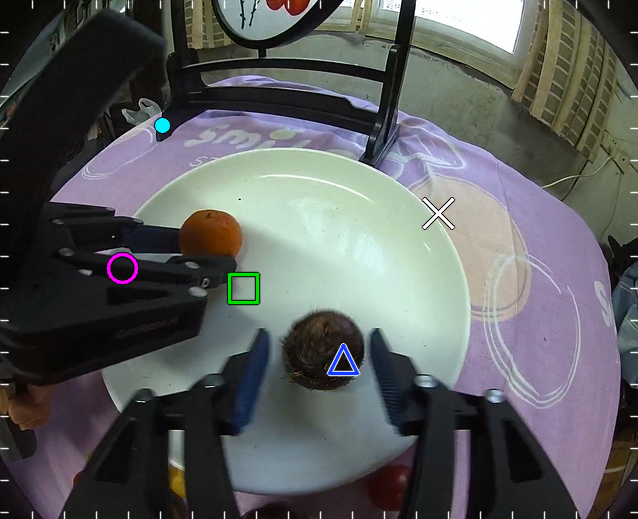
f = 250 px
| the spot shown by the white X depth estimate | 209 mm |
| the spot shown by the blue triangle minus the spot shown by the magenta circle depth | 39 mm |
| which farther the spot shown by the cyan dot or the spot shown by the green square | the spot shown by the cyan dot |
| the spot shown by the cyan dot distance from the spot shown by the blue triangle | 429 mm |
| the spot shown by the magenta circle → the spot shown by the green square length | 96 mm |
